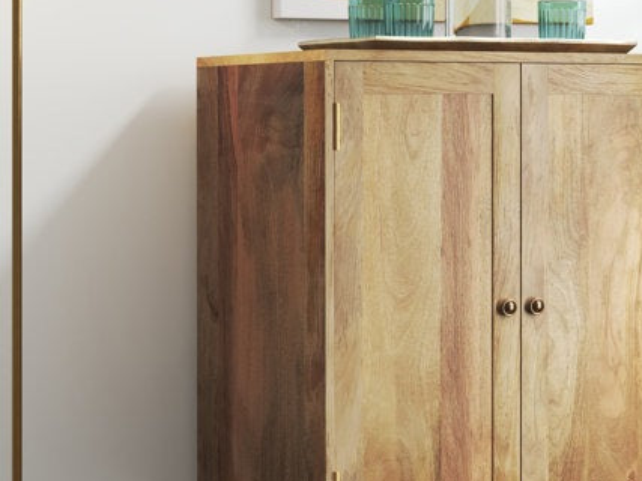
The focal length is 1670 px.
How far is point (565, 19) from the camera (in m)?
3.055
